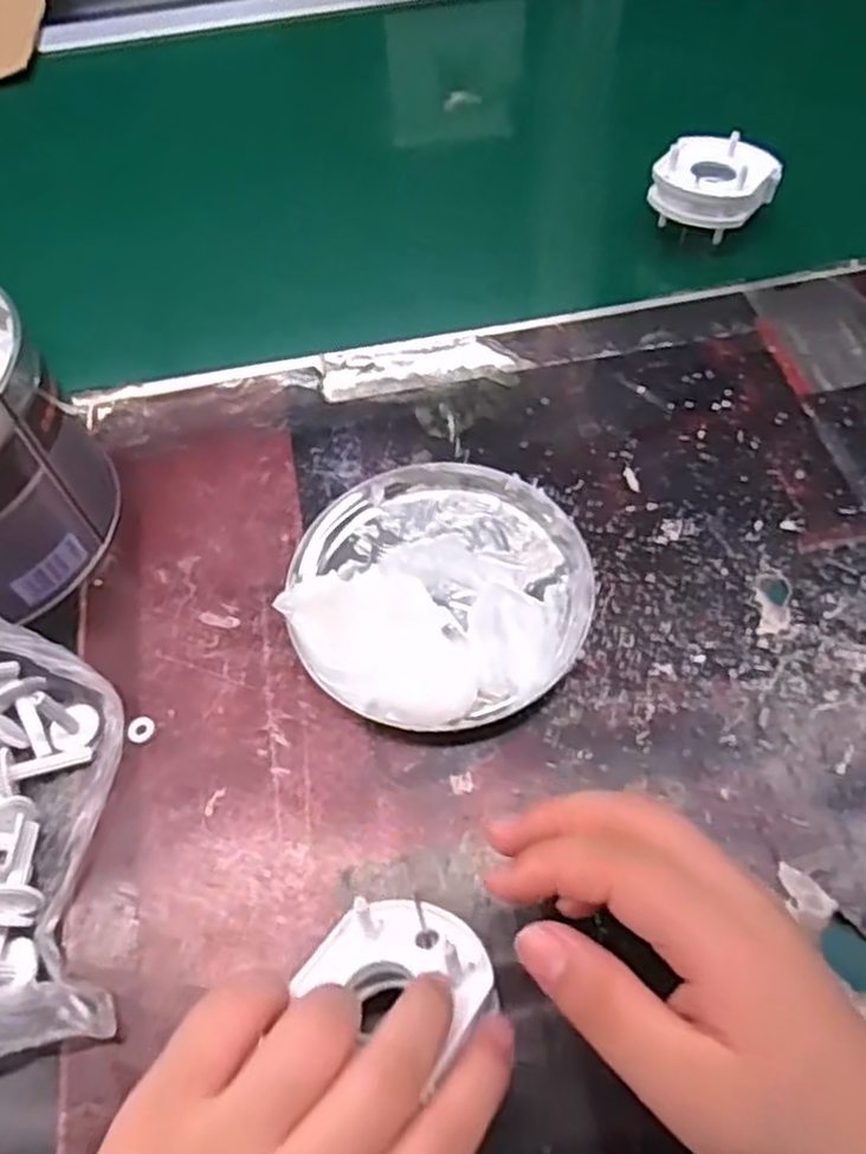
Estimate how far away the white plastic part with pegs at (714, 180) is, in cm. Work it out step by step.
Edge pixels: (648, 188), (778, 187)
Real span ≈ 7.5 cm
Apparent span = √((778 − 648)² + (188 − 187)²) = 130 px
Focal length ≈ 830 px
Distance = focal length × real span ÷ apparent span = 830 × 7.5 ÷ 130 = 47.9 cm
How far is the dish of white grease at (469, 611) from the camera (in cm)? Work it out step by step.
Edge pixels: (274, 599), (595, 597)
Real span ≈ 13.8 cm
Apparent span = √((595 − 274)² + (599 − 597)²) = 321 px
Distance = focal length × real span ÷ apparent span = 830 × 13.8 ÷ 321 = 35.7 cm
